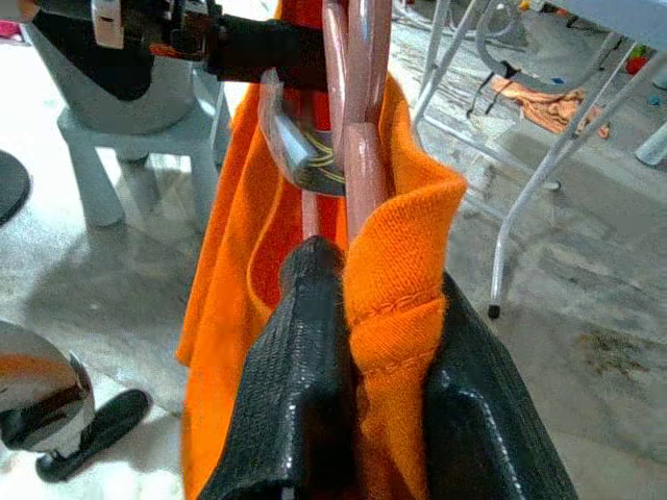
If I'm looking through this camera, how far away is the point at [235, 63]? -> 195 mm
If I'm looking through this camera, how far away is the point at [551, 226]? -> 1225 mm
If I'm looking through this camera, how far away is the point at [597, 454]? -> 888 mm
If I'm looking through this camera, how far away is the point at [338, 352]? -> 58 mm
